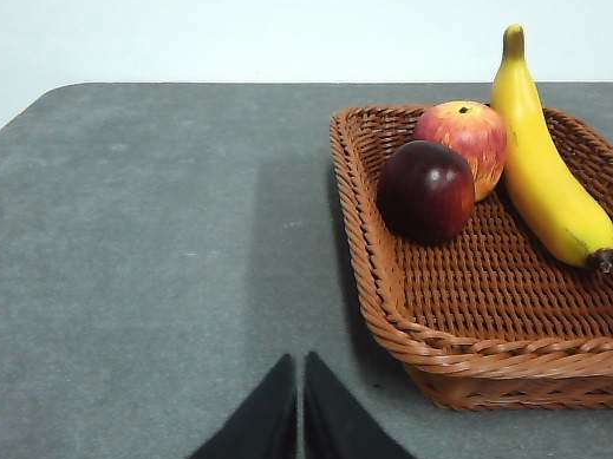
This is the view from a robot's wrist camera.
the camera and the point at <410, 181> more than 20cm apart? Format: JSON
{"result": true}
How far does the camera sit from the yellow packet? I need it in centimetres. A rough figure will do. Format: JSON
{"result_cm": null}
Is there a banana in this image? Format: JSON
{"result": true}
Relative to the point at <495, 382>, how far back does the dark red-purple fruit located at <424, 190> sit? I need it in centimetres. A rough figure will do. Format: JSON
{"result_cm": 10}
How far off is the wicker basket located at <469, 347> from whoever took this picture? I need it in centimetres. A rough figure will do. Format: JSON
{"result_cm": 21}
